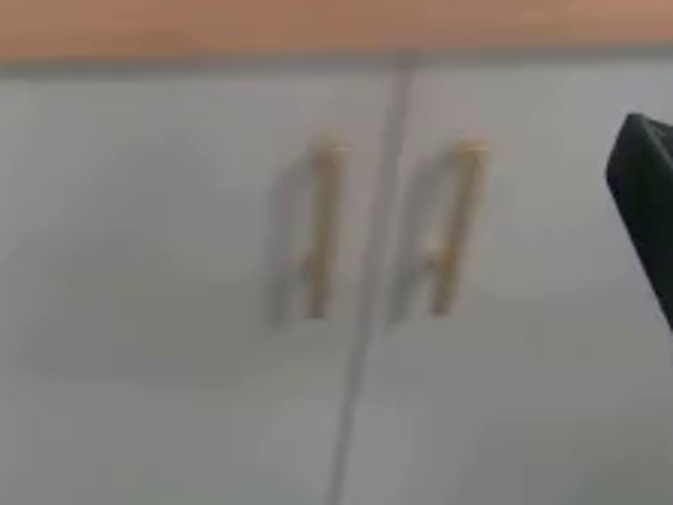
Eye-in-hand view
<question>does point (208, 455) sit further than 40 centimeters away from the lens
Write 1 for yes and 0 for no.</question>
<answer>1</answer>
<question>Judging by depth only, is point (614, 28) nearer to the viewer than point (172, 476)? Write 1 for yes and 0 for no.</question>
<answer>1</answer>
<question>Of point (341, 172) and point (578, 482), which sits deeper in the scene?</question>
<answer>Probably point (578, 482).</answer>
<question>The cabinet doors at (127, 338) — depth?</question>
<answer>59 centimeters.</answer>
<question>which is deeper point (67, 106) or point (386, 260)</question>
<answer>My answer is point (386, 260).</answer>
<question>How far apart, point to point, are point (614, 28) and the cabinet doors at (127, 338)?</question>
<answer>Around 32 centimeters.</answer>
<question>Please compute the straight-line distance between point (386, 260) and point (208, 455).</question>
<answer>Close to 22 centimeters.</answer>
